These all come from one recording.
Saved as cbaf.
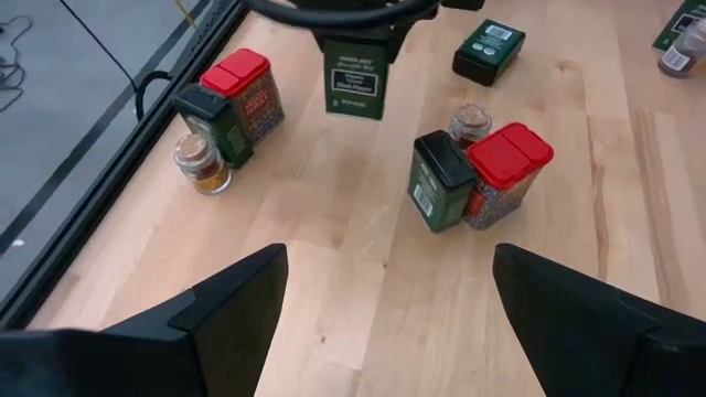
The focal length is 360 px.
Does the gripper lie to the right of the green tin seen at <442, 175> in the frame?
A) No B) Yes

A

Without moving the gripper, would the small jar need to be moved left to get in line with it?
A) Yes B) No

B

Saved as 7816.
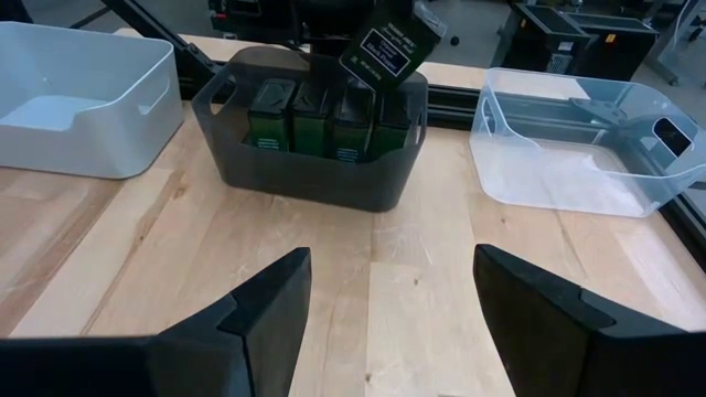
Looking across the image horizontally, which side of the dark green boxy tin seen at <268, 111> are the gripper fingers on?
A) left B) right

B

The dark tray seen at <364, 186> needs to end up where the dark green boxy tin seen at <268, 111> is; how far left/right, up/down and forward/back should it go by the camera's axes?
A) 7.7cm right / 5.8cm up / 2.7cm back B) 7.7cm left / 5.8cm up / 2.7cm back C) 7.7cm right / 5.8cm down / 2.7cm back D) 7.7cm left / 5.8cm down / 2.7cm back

B

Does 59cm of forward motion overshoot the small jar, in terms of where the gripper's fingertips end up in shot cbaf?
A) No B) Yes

B

